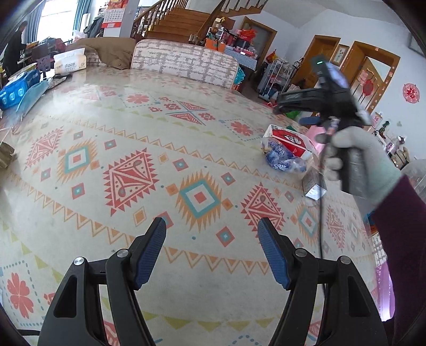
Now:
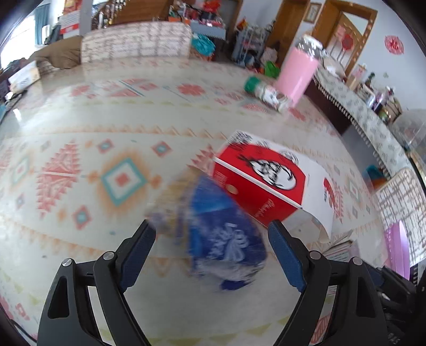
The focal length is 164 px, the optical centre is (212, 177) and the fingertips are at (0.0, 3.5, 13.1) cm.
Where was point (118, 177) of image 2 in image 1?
[196, 195]
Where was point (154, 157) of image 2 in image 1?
[223, 184]
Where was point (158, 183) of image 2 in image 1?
[228, 205]
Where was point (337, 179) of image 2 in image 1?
[342, 219]
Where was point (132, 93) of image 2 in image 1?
[193, 118]
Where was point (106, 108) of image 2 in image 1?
[172, 127]
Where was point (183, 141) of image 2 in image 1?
[243, 175]
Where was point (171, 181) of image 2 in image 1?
[237, 206]
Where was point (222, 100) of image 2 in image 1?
[266, 144]
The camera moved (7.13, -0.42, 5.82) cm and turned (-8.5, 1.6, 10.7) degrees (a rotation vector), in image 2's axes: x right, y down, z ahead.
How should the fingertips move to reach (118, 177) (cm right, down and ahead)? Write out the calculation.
Match in image 1: (196, 195)
Lens distortion: too large to triangulate
Estimated depth ≈ 14.6 cm
Right of the camera ≈ -9.5 cm
Down from the camera ≈ 0.1 cm
Offset = (right, down, depth) − fingertips = (-9.5, 0.1, 14.6) − (0.0, 3.5, 13.1) = (-9.5, -3.4, 1.5) cm
Would the fingertips close on that exact spot? no
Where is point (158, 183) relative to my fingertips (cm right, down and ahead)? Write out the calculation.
Match in image 1: (228, 205)
Lens distortion: small
Corrected for the turn = (228, 205) rotated by (8.5, -1.6, -10.7) degrees = (226, 178)
Disparity in x = 226 − 158 = 68 px
Pixels from centre = 226 − 212 = 14 px
Depth = (focal length × move right − pixels from centre × move ahead) ÷ disparity = (164 × 7.13 − 14 × 5.82) ÷ 68 = (1169.32 − 81.48) ÷ 68 = 1087.84 ÷ 68 = 16.0 cm
Right of the camera ≈ -5.5 cm
Down from the camera ≈ 0.6 cm
Offset = (right, down, depth) − fingertips = (-5.5, 0.6, 16.0) − (0.0, 3.5, 13.1) = (-5.5, -2.9, 2.9) cm
Would the fingertips close on that exact spot? no
